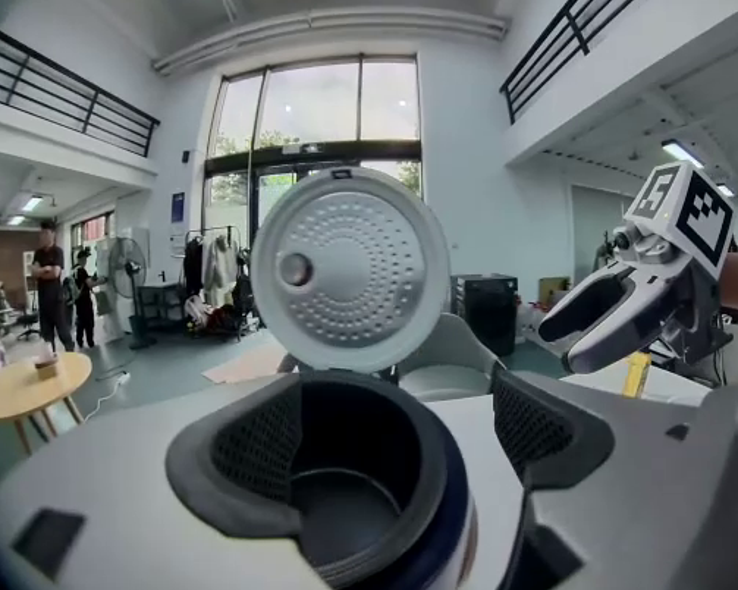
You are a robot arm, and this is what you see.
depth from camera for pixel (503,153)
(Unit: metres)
2.69 metres
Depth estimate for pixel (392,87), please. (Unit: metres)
2.95 metres
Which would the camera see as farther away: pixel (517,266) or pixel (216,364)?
pixel (517,266)
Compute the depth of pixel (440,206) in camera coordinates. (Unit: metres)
3.00 metres
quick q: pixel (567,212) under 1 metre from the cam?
no
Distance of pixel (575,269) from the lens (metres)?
2.88 metres
